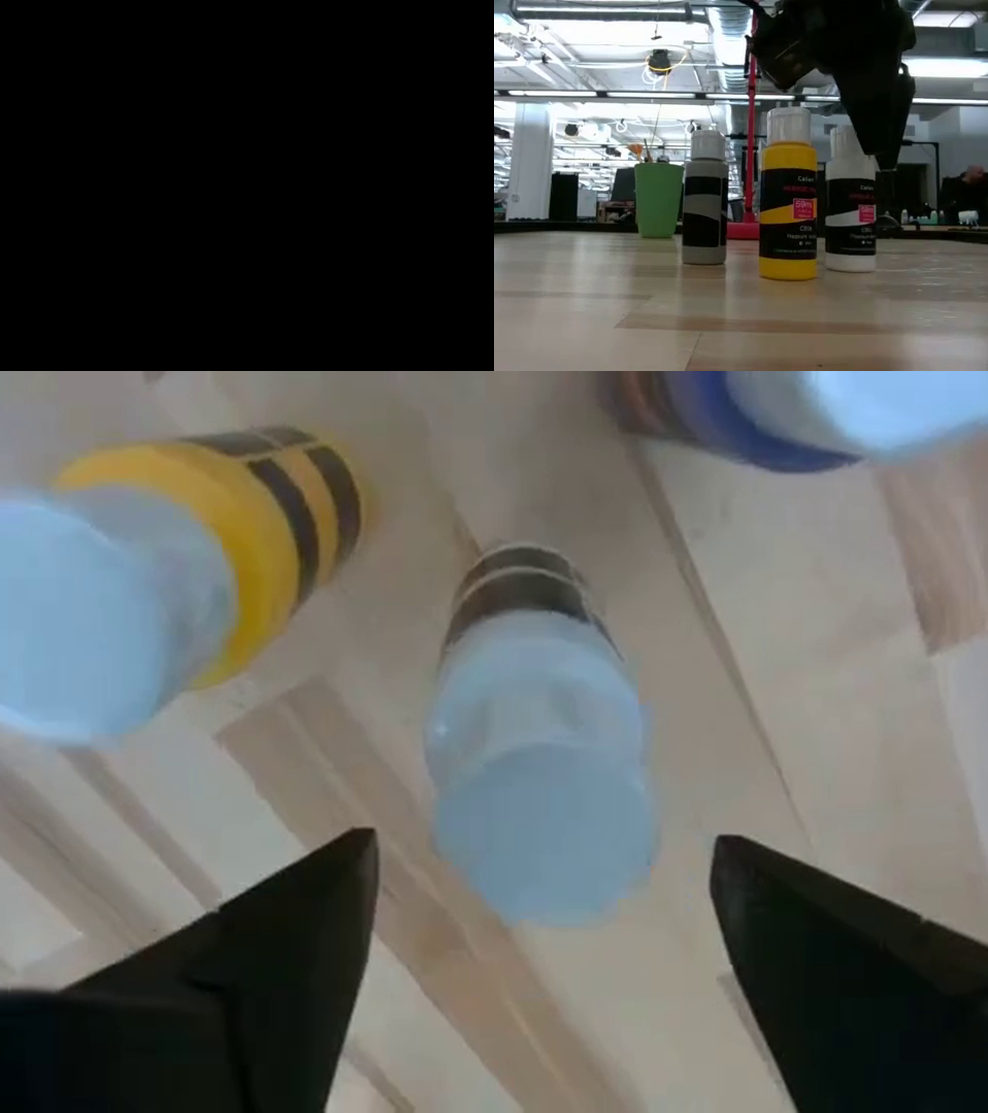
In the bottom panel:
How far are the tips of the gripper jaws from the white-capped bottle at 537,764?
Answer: I estimate 3.8 cm.
